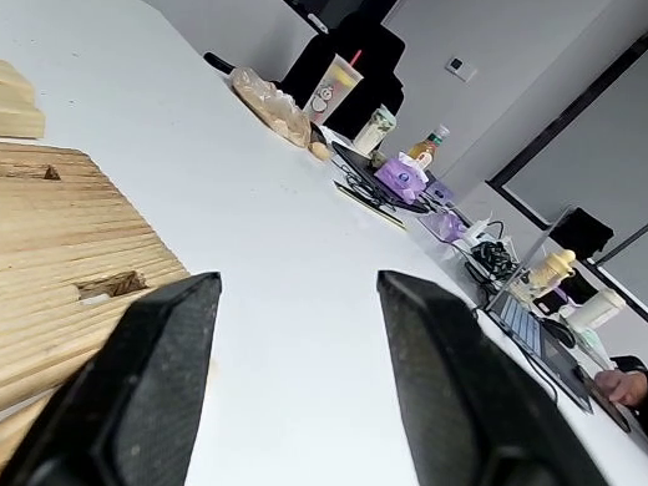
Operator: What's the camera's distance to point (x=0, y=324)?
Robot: In camera coordinates, point (x=0, y=324) has a depth of 121 mm.
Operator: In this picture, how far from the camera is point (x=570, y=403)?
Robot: Measured from the camera, point (x=570, y=403) is 542 mm away.
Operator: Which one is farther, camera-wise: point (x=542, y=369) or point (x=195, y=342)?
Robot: Comparing how far point (x=542, y=369) and point (x=195, y=342) are from the camera, the farther is point (x=542, y=369).
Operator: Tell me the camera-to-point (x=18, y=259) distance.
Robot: Point (x=18, y=259) appears at a camera distance of 145 mm.
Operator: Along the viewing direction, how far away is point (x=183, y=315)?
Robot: The camera sees point (x=183, y=315) at a depth of 76 mm.
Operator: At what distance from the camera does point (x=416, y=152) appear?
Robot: The camera sees point (x=416, y=152) at a depth of 961 mm.
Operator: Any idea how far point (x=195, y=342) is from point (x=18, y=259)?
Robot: The actual distance between point (x=195, y=342) and point (x=18, y=259) is close to 111 mm.
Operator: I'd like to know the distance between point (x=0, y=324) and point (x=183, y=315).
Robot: A straight line from point (x=0, y=324) to point (x=183, y=315) would be 90 mm long.
